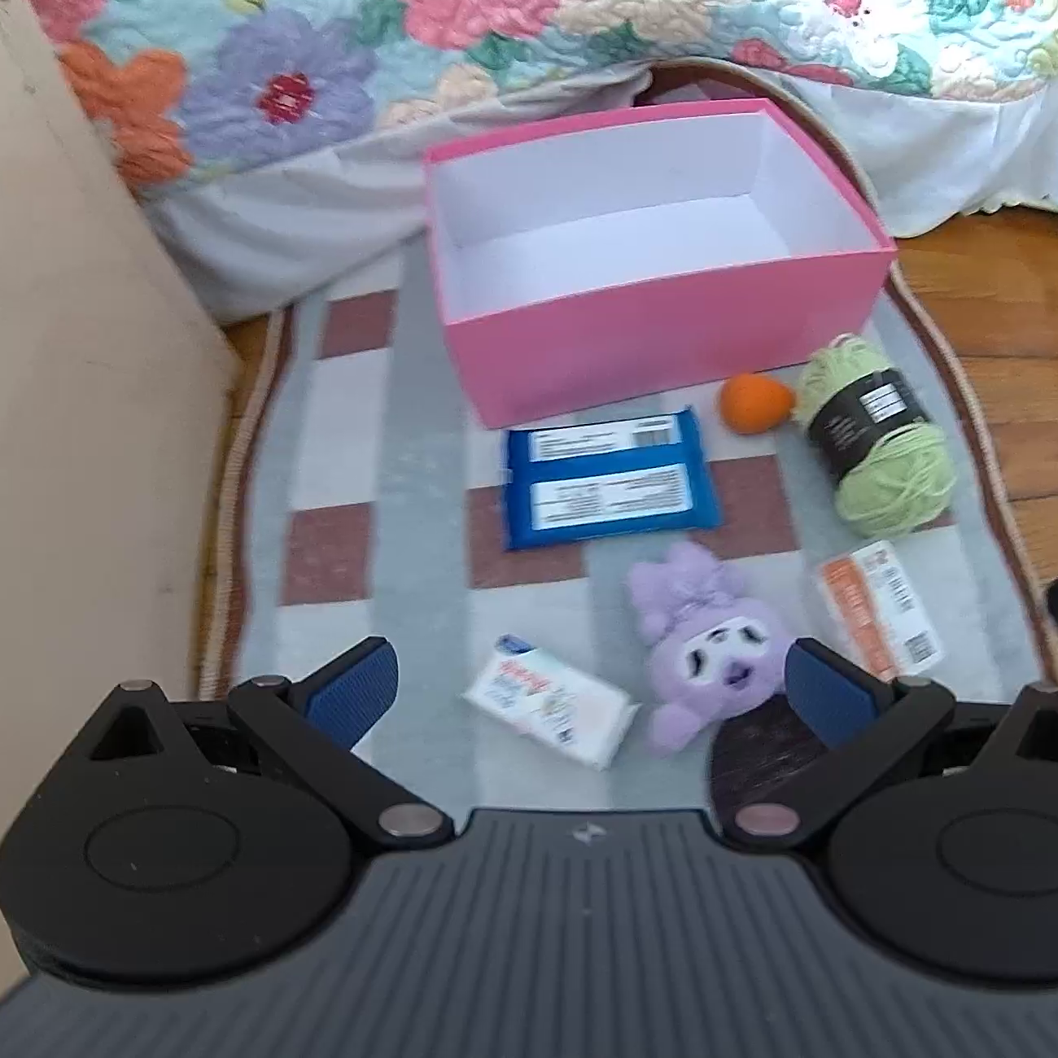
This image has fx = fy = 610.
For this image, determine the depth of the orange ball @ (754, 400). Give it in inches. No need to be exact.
Around 14 in.
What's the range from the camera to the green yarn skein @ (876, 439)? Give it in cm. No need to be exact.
Around 31 cm.
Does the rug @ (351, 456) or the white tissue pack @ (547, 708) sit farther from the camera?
The rug.
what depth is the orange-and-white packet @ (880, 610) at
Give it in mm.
Around 303 mm.
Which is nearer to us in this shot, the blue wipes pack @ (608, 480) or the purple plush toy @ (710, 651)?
The purple plush toy.
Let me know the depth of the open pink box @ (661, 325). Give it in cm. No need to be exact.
Around 34 cm.
